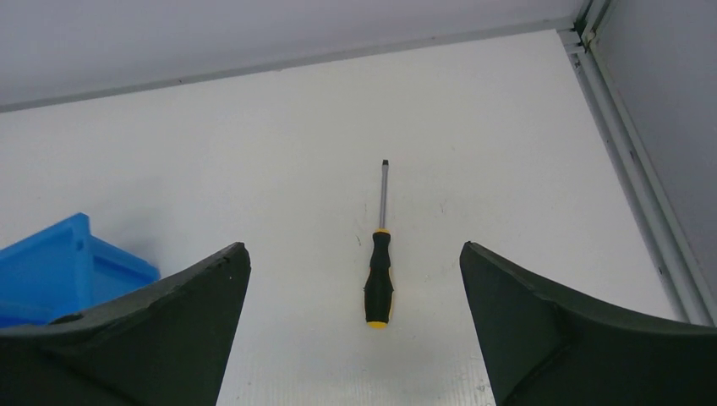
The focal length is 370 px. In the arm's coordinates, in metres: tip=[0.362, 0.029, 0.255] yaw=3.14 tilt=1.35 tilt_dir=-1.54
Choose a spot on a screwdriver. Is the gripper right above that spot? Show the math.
Screwdriver: at (380, 287)
Where the gripper would land: (397, 331)
Error right in the picture ≈ -0.014 m
Error up in the picture ≈ 0.038 m
Picture right, in the arm's axes = (cos(yaw), sin(yaw)) = (cos(3.14), sin(3.14)) = (-1.000, 0.002)
Picture up, in the arm's axes = (-sin(yaw), cos(yaw)) = (-0.002, -1.000)
Move = error right × picture right + error up × picture up = -0.014 × (-1.000, 0.002) + 0.038 × (-0.002, -1.000) = (0.014, -0.038) m
Target = tip + move = (0.362, 0.029) + (0.014, -0.038) = (0.376, -0.009) m
Distance to move = √(0.014² + (-0.038)²) = 0.040 m
Lined up (within 0.02 m)? 0.040 ≥ 0.02, so no
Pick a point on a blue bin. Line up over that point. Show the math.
Blue bin: at (66, 272)
Where the gripper would land: (397, 331)
Error right in the picture ≈ -0.351 m
Error up in the picture ≈ 0.060 m
Picture right, in the arm's axes = (cos(yaw), sin(yaw)) = (cos(3.14), sin(3.14)) = (-1.000, 0.002)
Picture up, in the arm's axes = (-sin(yaw), cos(yaw)) = (-0.002, -1.000)
Move = error right × picture right + error up × picture up = -0.351 × (-1.000, 0.002) + 0.060 × (-0.002, -1.000) = (0.351, -0.061) m
Target = tip + move = (0.362, 0.029) + (0.351, -0.061) = (0.713, -0.032) m
Distance to move = √(0.351² + (-0.061)²) = 0.356 m
Lined up before moving (within 0.02 m)? 0.356 ≥ 0.02, so no
